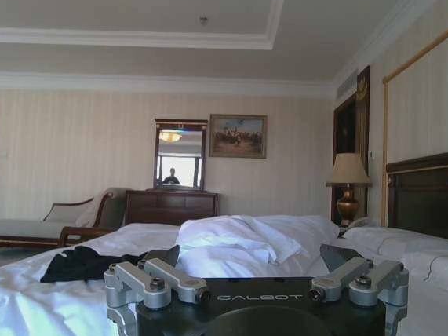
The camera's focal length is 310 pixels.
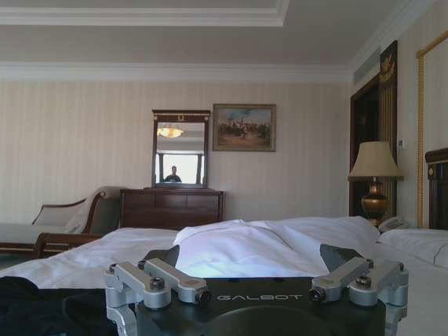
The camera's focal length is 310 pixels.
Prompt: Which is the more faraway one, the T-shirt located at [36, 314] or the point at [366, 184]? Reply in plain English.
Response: That would be the point at [366, 184].

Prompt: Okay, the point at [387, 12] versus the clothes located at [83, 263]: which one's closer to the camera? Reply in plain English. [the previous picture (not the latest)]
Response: Pretty sure it's the clothes located at [83, 263].

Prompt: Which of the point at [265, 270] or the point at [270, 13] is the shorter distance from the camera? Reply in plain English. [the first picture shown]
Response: Should be the point at [265, 270].

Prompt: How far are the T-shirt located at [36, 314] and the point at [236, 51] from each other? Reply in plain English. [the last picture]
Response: Just about 3.47m.

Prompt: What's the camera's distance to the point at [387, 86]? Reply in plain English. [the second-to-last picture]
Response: The depth is 2.74m.

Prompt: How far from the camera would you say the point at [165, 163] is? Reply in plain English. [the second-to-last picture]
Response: Maybe 4.33m.

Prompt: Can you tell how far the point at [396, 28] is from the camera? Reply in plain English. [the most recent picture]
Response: Depth: 2.73m.

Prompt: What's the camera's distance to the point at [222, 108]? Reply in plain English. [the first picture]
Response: It's about 4.39m away.

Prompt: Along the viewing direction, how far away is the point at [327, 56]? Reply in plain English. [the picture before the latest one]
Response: About 3.56m from the camera.

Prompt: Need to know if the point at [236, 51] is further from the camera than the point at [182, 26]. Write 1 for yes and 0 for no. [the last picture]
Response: 1

